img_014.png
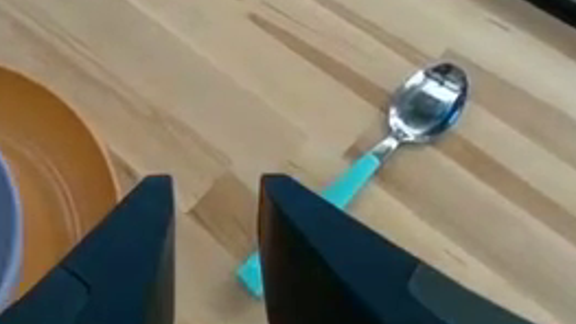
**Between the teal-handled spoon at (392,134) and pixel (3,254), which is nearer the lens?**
The closer one is pixel (3,254).

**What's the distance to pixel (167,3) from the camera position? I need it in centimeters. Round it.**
Estimated at 50 centimeters.

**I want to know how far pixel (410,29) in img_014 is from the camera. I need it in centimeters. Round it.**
I'd estimate 51 centimeters.

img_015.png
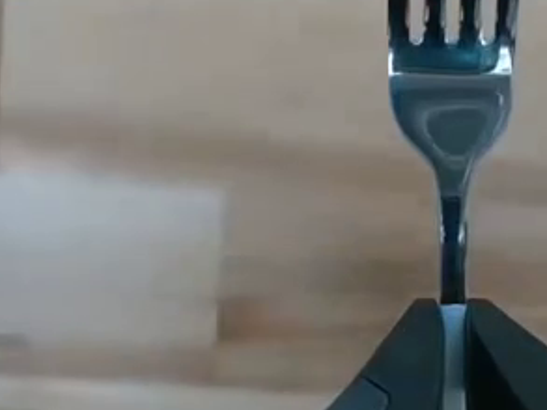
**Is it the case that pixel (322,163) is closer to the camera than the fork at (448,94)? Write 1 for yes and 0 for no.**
0

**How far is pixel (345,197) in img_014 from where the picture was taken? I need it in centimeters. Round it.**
It's 44 centimeters away.

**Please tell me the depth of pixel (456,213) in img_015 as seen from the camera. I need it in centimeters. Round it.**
Pixel (456,213) in img_015 sits about 10 centimeters away.

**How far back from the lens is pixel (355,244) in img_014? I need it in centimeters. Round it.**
9 centimeters or so.

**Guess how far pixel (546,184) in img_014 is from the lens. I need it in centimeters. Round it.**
Pixel (546,184) in img_014 sits about 47 centimeters away.

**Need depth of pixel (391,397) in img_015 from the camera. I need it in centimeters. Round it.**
It's about 7 centimeters away.

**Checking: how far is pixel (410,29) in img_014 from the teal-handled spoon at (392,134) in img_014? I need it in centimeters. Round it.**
~9 centimeters

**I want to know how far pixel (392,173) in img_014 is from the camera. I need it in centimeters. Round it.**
Somewhere near 46 centimeters.

